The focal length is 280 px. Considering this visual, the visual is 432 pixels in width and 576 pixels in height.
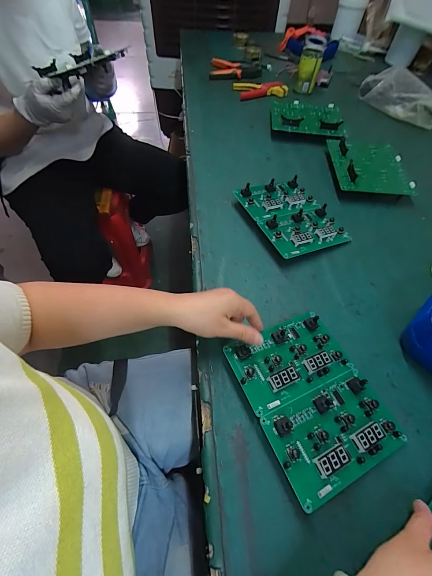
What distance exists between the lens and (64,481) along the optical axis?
0.638 feet

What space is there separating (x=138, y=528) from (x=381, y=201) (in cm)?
73.6

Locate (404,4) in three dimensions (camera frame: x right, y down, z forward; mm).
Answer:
(692, -1042, 1011)

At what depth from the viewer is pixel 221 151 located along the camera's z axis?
2.260 ft

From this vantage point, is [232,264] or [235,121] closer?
[232,264]

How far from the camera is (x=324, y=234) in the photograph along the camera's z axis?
1.702ft

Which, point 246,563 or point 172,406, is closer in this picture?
point 246,563

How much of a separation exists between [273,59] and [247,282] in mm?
1008

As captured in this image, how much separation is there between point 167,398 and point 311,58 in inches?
39.35

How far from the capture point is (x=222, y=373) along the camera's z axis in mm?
388

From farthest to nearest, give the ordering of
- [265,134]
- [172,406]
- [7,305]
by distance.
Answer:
[265,134], [172,406], [7,305]

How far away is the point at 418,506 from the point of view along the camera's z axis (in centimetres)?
29.4

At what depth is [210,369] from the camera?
1.284 ft

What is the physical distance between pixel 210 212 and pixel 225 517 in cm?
49.5

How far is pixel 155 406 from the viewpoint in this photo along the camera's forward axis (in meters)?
0.414

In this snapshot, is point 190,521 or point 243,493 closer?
point 243,493

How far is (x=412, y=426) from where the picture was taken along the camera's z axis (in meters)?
0.363

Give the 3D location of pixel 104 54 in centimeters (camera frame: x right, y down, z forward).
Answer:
(-24.8, -51.6, 61.0)

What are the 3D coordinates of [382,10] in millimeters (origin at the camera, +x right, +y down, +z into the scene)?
(642, -1066, 1059)

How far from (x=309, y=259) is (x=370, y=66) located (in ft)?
3.460

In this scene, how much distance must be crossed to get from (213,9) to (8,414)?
1707 mm

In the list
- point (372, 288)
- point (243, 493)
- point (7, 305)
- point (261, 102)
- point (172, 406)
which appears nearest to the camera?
point (7, 305)

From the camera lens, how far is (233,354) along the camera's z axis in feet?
1.235
